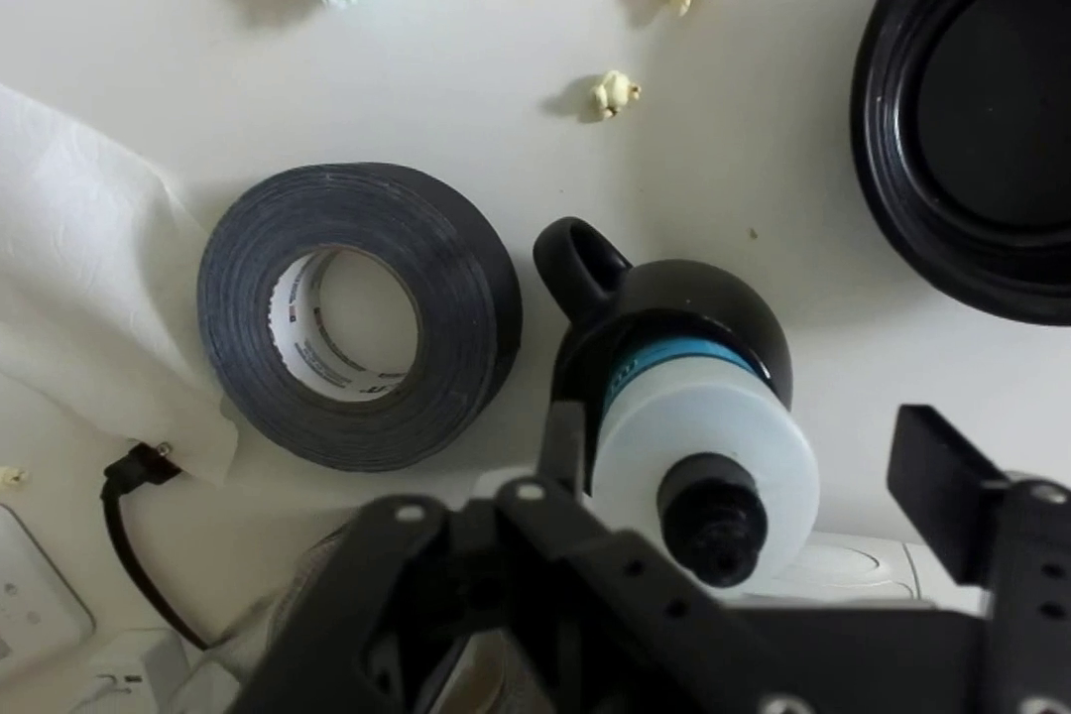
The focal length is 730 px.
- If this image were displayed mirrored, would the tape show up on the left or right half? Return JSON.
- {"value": "right"}
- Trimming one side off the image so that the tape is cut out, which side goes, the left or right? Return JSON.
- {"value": "left"}
